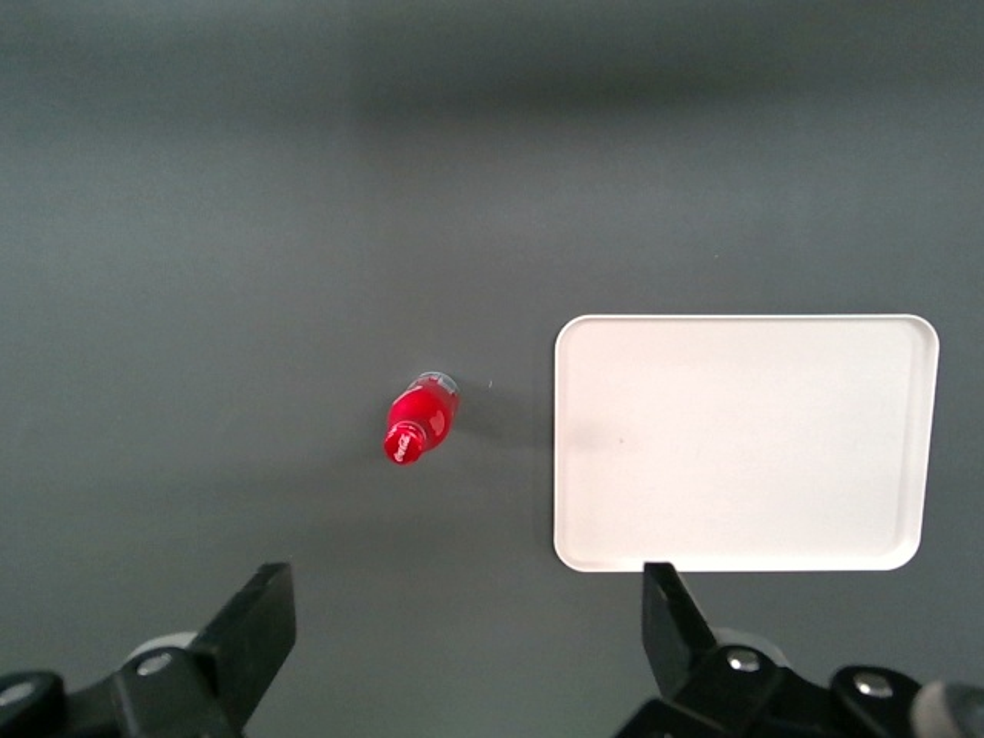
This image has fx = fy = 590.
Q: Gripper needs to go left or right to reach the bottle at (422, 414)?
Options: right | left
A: left
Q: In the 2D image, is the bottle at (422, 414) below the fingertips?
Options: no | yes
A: no
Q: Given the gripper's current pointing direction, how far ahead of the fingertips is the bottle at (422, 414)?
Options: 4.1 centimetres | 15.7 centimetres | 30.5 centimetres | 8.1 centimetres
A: 30.5 centimetres
